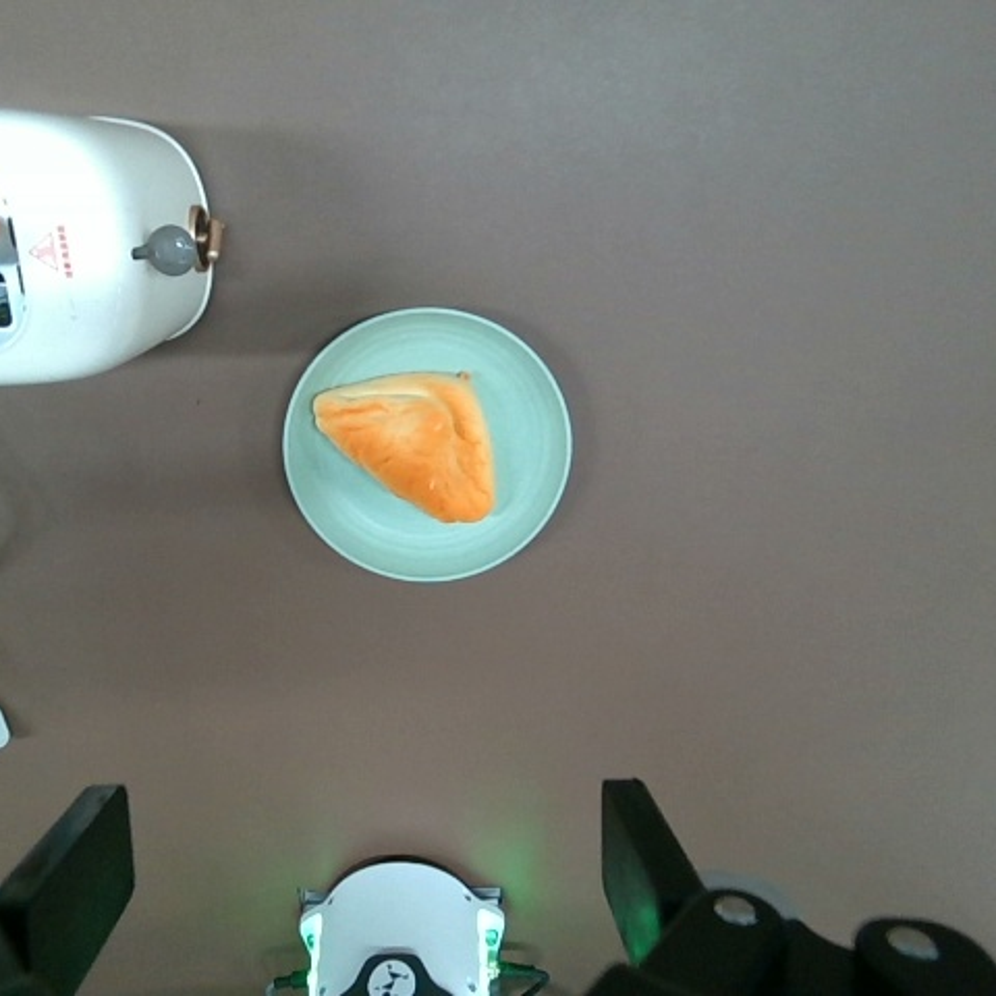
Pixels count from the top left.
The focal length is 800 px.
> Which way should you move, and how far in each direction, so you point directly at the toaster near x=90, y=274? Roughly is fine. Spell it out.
left: fifteen centimetres, then up: thirteen centimetres
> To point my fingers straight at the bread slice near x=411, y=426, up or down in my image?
up
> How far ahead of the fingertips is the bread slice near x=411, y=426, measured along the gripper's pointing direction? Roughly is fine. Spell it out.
thirty-eight centimetres
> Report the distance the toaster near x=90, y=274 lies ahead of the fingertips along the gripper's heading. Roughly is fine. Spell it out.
twenty-four centimetres
